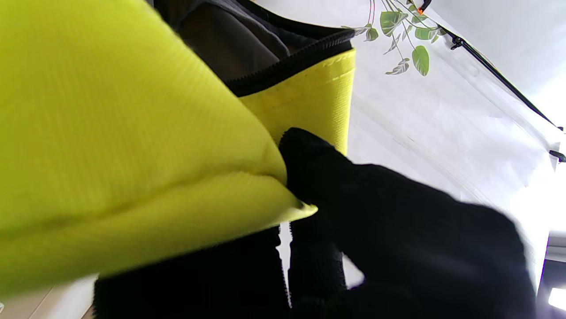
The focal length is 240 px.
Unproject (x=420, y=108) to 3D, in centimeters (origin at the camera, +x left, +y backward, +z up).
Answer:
(-43.6, -70.8, 14.7)

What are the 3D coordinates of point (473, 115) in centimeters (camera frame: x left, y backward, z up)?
(-63.0, -74.8, 13.4)

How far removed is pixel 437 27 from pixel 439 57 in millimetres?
110

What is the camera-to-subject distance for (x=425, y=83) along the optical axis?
0.750m

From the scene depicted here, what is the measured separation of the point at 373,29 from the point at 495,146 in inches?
20.33

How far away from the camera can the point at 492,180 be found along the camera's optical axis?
2.214ft

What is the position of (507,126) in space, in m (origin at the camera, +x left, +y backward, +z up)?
(-0.756, -0.765, 0.102)

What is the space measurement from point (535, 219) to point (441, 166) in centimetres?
31.3

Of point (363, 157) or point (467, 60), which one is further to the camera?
point (467, 60)

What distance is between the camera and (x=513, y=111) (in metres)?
0.796

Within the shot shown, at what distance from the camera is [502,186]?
67.5 cm

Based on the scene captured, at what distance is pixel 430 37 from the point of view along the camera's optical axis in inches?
31.86

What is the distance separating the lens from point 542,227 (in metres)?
0.659

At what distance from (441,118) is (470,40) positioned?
347 mm

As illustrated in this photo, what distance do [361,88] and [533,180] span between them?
59.4cm

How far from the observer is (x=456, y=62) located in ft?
2.646

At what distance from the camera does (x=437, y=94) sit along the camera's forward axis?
0.745 m

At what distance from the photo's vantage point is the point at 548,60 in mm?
738

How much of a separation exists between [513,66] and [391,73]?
1.493 ft
